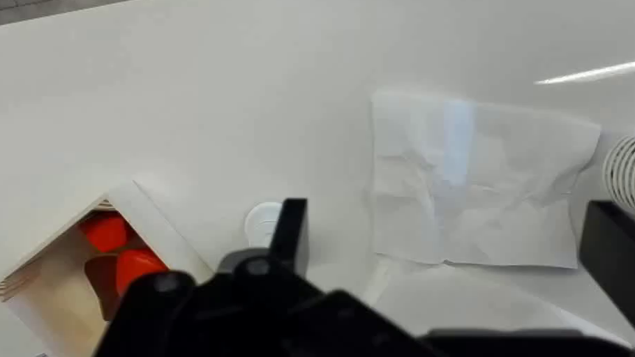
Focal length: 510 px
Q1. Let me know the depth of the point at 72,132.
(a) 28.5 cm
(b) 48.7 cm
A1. (b) 48.7 cm

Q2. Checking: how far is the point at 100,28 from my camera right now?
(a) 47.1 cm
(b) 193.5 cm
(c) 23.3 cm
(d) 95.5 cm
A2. (a) 47.1 cm

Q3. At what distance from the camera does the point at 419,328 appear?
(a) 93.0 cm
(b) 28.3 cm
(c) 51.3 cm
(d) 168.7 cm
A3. (c) 51.3 cm

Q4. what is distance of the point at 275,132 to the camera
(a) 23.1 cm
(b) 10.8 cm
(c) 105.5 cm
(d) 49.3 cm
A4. (d) 49.3 cm

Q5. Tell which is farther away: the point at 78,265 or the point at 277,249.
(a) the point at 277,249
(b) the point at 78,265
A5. (b) the point at 78,265

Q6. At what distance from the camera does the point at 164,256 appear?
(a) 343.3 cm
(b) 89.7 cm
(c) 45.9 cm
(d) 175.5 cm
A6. (c) 45.9 cm

